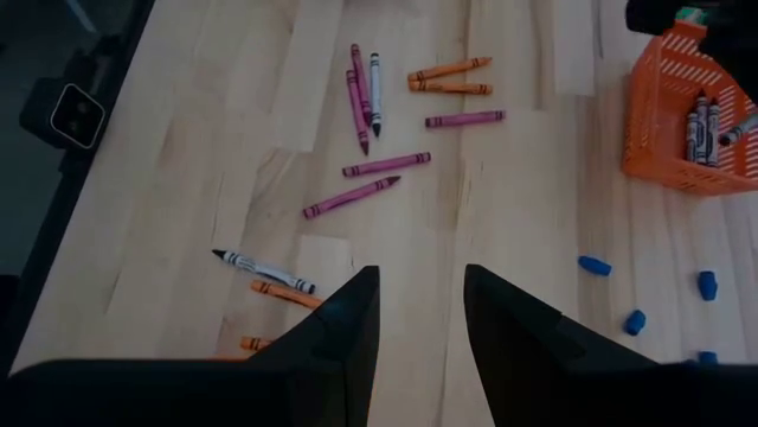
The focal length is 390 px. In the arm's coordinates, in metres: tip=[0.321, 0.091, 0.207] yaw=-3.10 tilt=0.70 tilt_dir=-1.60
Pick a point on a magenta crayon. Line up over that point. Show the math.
Magenta crayon: at (383, 184)
Going straight down, the gripper lands at: (379, 328)
Error right in the picture: about 0.002 m
Error up in the picture: about 0.124 m
Picture right, in the arm's axes = (cos(yaw), sin(yaw)) = (cos(-3.10), sin(-3.10)) = (-0.999, -0.042)
Picture up, in the arm's axes = (-sin(yaw), cos(yaw)) = (0.042, -0.999)
Move = error right * picture right + error up * picture up = 0.002 * (-0.999, -0.042) + 0.124 * (0.042, -0.999) = (0.003, -0.124) m
Goal = tip + move = (0.321, 0.091) + (0.003, -0.124) = (0.324, -0.033) m
Length of the move = sqrt(0.003^2 + (-0.124)^2) = 0.124 m
Already lined up (within 0.02 m)? 0.124 >= 0.02, so no
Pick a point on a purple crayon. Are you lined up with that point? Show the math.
Purple crayon: at (422, 158)
Going straight down, the gripper lands at: (379, 328)
Error right in the picture: about 0.038 m
Error up in the picture: about 0.151 m
Picture right, in the arm's axes = (cos(yaw), sin(yaw)) = (cos(-3.10), sin(-3.10)) = (-0.999, -0.042)
Picture up, in the arm's axes = (-sin(yaw), cos(yaw)) = (0.042, -0.999)
Move = error right * picture right + error up * picture up = 0.038 * (-0.999, -0.042) + 0.151 * (0.042, -0.999) = (-0.032, -0.152) m
Goal = tip + move = (0.321, 0.091) + (-0.032, -0.152) = (0.289, -0.061) m
Length of the move = sqrt((-0.032)^2 + (-0.152)^2) = 0.155 m
Lined up (within 0.02 m)? 0.155 >= 0.02, so no
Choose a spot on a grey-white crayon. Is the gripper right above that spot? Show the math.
Grey-white crayon: at (232, 259)
Going straight down, the gripper lands at: (379, 328)
Error right in the picture: about -0.123 m
Error up in the picture: about 0.054 m
Picture right, in the arm's axes = (cos(yaw), sin(yaw)) = (cos(-3.10), sin(-3.10)) = (-0.999, -0.042)
Picture up, in the arm's axes = (-sin(yaw), cos(yaw)) = (0.042, -0.999)
Move = error right * picture right + error up * picture up = -0.123 * (-0.999, -0.042) + 0.054 * (0.042, -0.999) = (0.125, -0.049) m
Goal = tip + move = (0.321, 0.091) + (0.125, -0.049) = (0.446, 0.042) m
Length of the move = sqrt(0.125^2 + (-0.049)^2) = 0.134 m
Lined up (within 0.02 m)? 0.134 >= 0.02, so no
